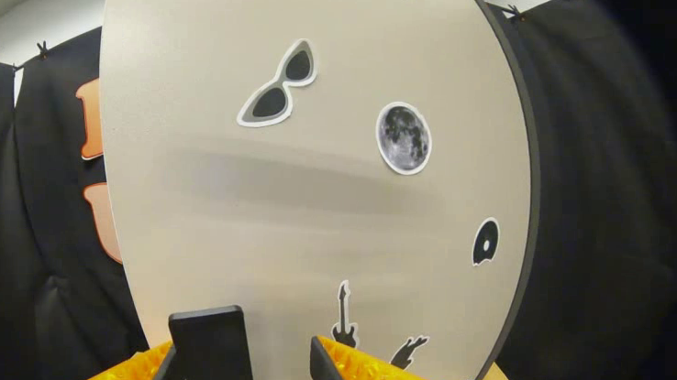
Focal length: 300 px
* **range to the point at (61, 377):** 18 inches
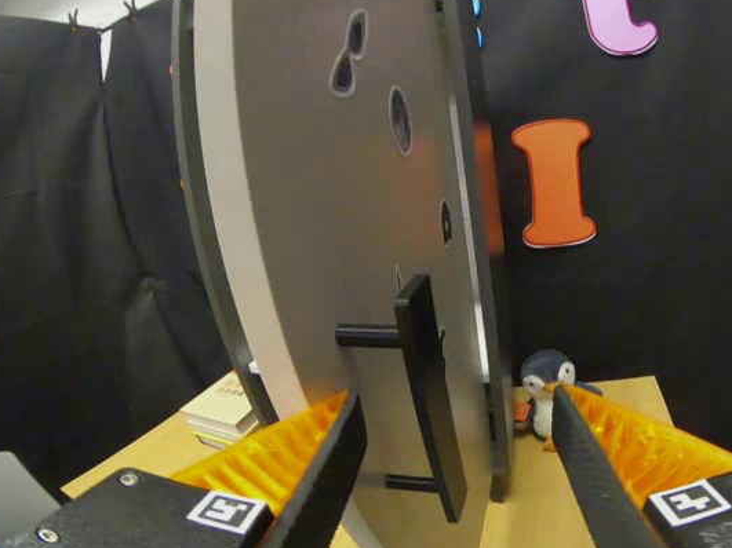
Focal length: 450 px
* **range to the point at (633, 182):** 29 inches
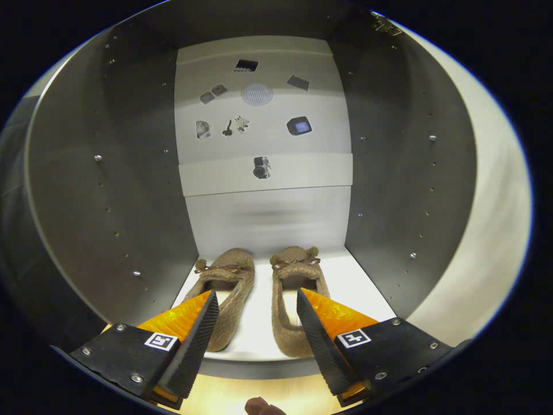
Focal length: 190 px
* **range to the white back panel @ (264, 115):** 12 inches
